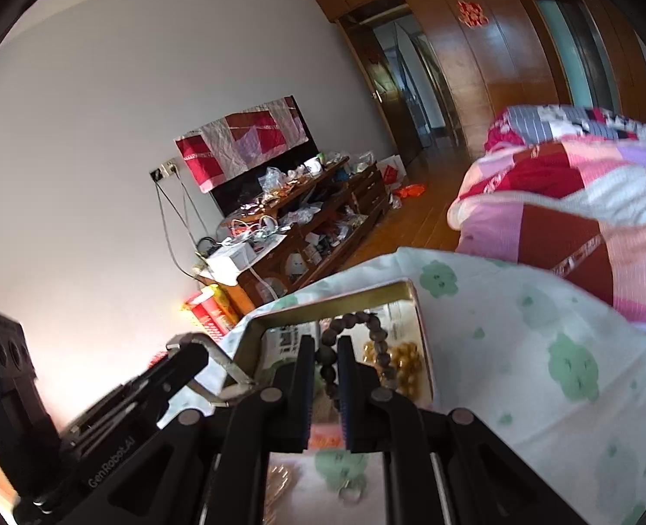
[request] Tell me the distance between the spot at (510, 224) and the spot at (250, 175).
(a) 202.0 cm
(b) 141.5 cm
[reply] (b) 141.5 cm
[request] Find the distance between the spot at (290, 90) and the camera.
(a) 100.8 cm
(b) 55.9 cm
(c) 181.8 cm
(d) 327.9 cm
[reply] (c) 181.8 cm
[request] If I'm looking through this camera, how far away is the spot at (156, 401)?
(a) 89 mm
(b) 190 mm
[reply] (a) 89 mm
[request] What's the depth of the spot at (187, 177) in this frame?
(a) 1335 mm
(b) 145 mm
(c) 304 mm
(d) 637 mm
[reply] (a) 1335 mm
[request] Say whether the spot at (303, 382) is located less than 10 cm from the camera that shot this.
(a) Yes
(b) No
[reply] (a) Yes
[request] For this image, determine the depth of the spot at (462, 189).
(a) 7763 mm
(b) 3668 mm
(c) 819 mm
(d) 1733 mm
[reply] (c) 819 mm
